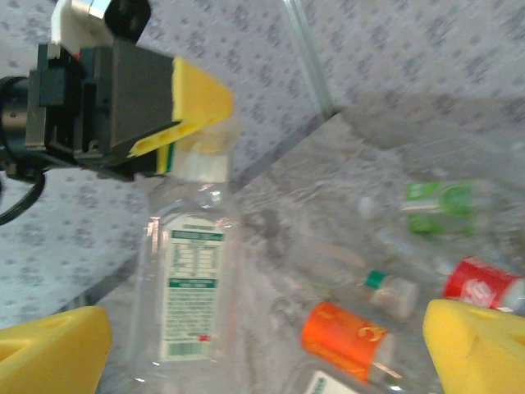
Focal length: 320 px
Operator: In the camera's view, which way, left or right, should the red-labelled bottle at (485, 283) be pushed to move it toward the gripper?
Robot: Left
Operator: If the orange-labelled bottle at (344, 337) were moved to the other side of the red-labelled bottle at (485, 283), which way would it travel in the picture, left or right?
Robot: Right
